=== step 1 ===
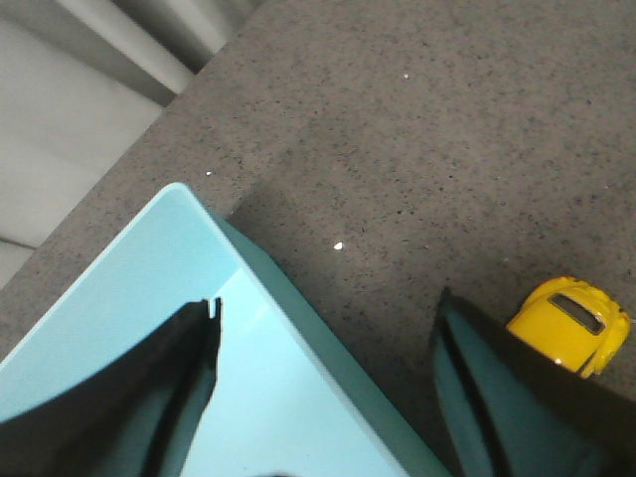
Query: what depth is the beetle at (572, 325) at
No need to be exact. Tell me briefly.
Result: Depth: 239 millimetres.
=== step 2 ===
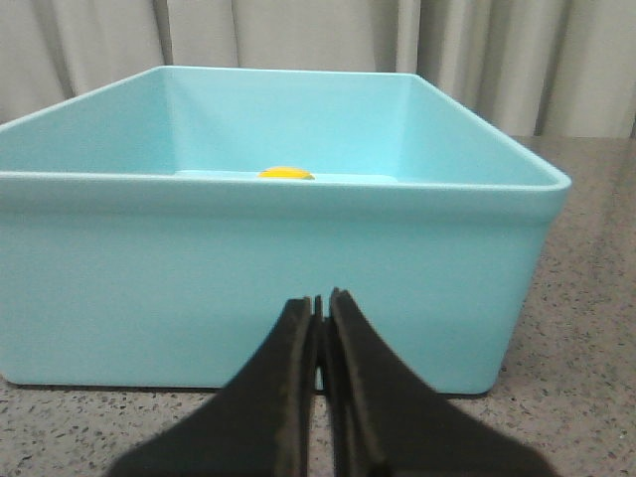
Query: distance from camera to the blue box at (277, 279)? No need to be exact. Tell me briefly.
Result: Around 187 millimetres.
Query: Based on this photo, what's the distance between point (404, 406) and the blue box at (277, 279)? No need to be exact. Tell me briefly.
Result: 120 millimetres or so.
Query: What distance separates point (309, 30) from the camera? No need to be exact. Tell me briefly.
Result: 636 millimetres.
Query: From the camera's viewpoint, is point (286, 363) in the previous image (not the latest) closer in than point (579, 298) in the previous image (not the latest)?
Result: No.
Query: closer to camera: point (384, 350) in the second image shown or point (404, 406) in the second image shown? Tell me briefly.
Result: Point (404, 406) in the second image shown is closer to the camera.
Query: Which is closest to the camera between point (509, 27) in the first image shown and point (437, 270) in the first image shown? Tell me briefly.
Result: Point (437, 270) in the first image shown is closer to the camera.
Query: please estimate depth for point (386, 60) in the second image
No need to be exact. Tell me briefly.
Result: About 669 millimetres.
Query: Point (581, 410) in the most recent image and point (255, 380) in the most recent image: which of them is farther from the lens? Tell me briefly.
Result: Point (581, 410) in the most recent image lies farther out.
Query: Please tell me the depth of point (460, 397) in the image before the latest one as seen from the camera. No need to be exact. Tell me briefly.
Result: 96 millimetres from the camera.
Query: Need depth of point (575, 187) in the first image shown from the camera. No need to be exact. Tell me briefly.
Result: Its depth is about 290 millimetres.
